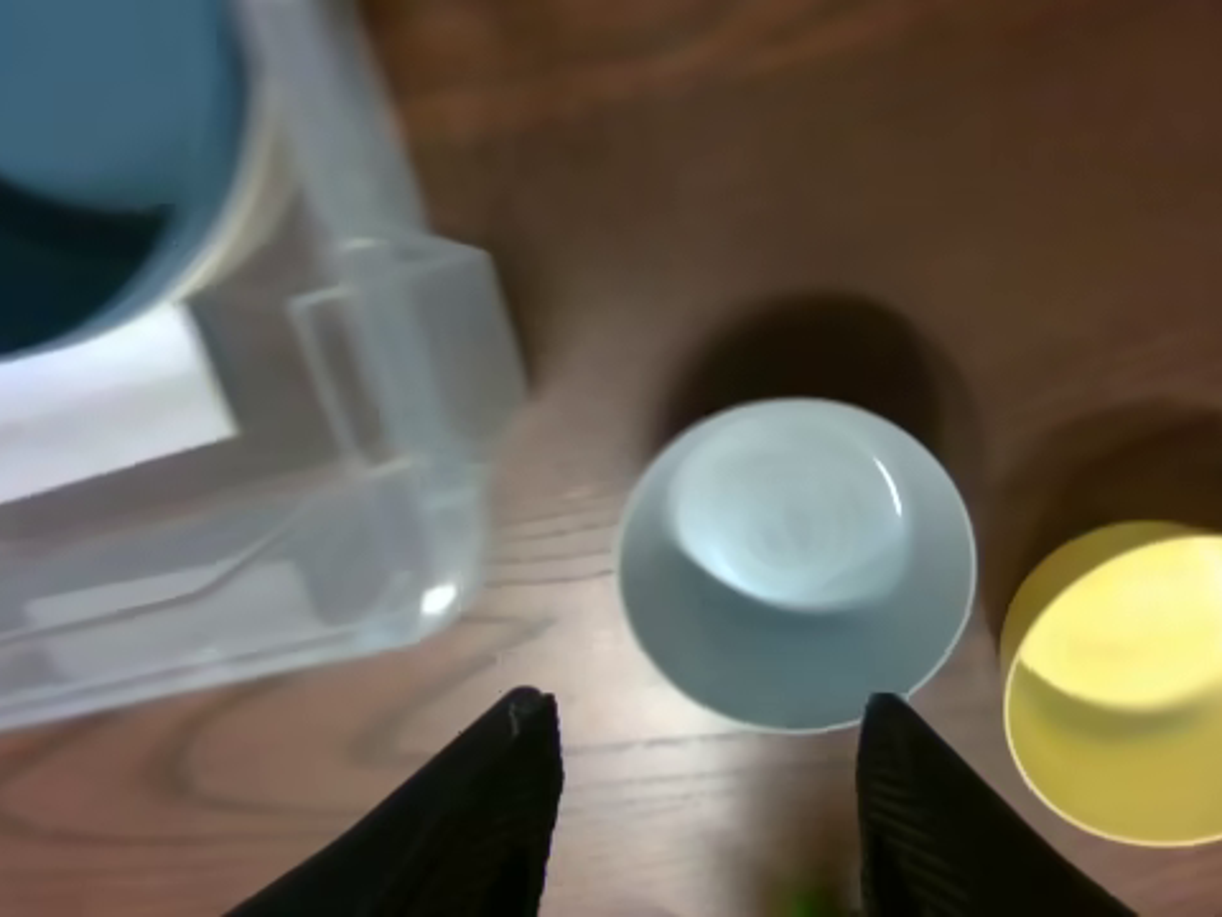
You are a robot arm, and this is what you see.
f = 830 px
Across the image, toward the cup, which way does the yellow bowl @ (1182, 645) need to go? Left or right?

left

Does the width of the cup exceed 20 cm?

no

